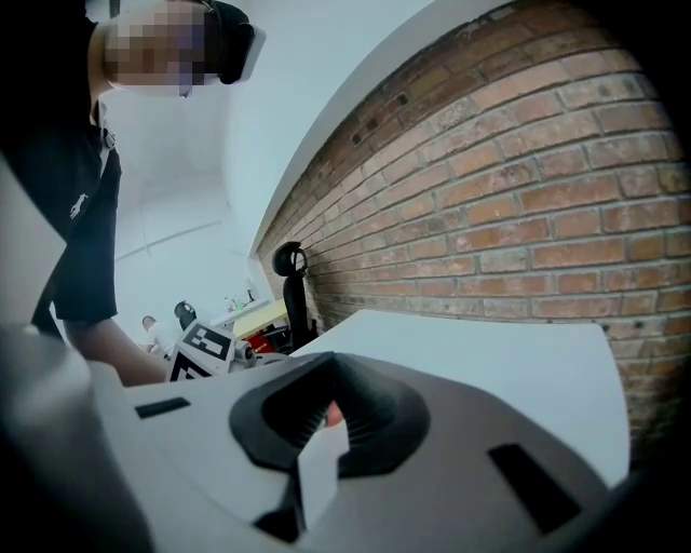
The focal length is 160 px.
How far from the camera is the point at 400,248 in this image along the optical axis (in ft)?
1.586

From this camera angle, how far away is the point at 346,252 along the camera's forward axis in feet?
2.256

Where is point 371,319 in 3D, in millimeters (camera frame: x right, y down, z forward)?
(115, 169, 615)

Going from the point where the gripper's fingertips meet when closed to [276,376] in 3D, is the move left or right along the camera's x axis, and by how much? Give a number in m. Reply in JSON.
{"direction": "left", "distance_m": 0.027}

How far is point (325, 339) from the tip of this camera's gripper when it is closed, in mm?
515

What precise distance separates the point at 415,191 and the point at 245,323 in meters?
1.481

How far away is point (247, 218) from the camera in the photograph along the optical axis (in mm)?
1366

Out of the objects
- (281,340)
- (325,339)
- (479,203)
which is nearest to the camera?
(479,203)

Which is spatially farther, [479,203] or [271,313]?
[271,313]

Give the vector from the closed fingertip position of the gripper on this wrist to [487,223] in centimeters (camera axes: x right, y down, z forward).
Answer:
(32.3, -16.7, 17.2)

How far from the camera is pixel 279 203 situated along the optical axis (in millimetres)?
887

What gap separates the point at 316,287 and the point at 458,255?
2.666 feet

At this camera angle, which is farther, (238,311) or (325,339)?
(238,311)

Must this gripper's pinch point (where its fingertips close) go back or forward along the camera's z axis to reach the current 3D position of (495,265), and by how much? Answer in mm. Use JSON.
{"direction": "forward", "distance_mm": 185}

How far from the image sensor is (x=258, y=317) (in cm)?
132.3

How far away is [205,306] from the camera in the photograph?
1.840m

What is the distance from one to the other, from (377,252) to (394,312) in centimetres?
23.5

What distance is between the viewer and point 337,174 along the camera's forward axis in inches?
22.02

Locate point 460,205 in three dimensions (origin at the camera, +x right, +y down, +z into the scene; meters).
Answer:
(0.271, -0.160, 0.311)

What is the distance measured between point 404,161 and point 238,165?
1487 millimetres

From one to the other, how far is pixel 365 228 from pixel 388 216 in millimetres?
105

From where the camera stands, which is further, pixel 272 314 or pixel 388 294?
pixel 272 314

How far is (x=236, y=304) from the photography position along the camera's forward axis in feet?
6.584

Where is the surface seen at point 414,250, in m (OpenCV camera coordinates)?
(0.208, -0.074, 0.449)

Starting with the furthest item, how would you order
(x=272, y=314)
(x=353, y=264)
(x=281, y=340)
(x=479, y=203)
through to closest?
(x=272, y=314)
(x=281, y=340)
(x=353, y=264)
(x=479, y=203)

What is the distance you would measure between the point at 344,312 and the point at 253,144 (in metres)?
1.131

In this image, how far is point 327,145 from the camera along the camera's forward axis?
1.743ft
